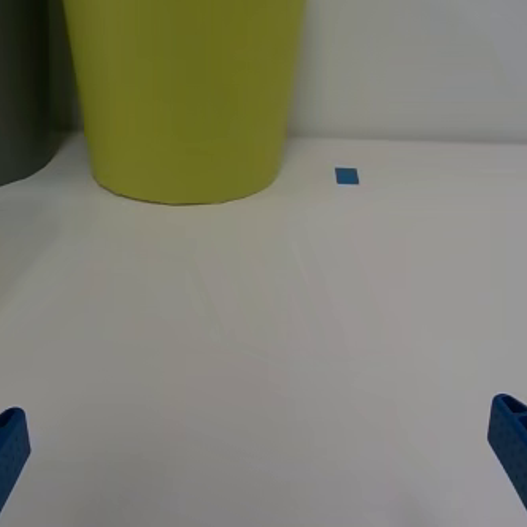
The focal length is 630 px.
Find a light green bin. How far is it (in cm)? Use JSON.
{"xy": [183, 7], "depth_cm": 39.2}
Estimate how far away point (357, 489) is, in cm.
23.6
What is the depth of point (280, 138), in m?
0.504
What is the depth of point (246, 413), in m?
0.272
